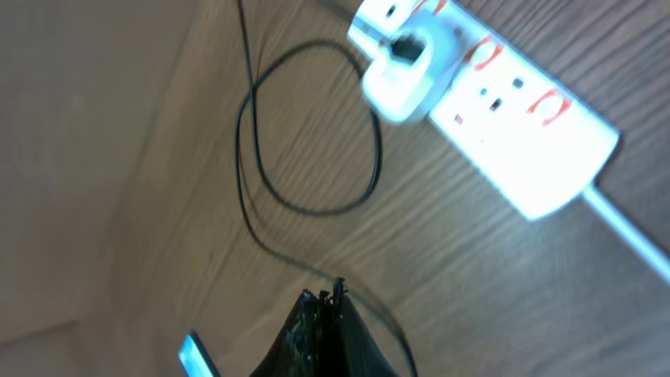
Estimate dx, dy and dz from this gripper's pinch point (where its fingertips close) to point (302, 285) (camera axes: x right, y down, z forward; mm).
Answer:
(-34, 76, 289)

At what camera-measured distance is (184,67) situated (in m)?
0.498

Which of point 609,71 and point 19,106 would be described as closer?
point 609,71

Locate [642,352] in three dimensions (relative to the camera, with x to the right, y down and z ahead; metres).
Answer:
(0.191, 0.102, 0.208)

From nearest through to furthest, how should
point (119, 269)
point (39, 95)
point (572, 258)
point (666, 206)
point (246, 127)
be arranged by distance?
point (666, 206), point (572, 258), point (246, 127), point (39, 95), point (119, 269)

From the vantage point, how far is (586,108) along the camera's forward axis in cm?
21.2

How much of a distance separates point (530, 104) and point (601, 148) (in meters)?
0.046

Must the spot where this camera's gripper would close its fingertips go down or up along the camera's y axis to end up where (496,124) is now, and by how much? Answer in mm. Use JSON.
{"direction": "up", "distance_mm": 76}

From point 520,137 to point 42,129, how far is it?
23.88 inches

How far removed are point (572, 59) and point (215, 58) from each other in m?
0.398

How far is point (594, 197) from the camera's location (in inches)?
7.98

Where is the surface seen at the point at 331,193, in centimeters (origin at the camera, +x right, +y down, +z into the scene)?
(-0.1, 0.6, 34.6)

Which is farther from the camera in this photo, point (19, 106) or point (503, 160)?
point (19, 106)

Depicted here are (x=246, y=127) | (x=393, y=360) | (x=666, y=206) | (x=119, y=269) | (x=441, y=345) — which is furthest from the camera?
(x=119, y=269)

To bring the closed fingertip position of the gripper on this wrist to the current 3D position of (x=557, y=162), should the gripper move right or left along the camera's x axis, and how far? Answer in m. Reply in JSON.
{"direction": "right", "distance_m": 0.136}

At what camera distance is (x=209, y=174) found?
0.479m

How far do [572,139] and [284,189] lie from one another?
10.81 inches

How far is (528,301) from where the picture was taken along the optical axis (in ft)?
0.800

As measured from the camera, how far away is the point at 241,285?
0.454 meters

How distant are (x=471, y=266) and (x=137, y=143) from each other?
584 millimetres

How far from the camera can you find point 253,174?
41.9 centimetres

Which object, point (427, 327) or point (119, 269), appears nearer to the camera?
point (427, 327)

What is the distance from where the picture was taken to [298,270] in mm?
385

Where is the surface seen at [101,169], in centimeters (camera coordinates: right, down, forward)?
(-41.4, -3.2, 60.4)

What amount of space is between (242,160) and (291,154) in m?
0.087

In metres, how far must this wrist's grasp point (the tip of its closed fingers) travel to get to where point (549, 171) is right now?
0.179

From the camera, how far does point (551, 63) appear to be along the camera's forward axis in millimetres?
222
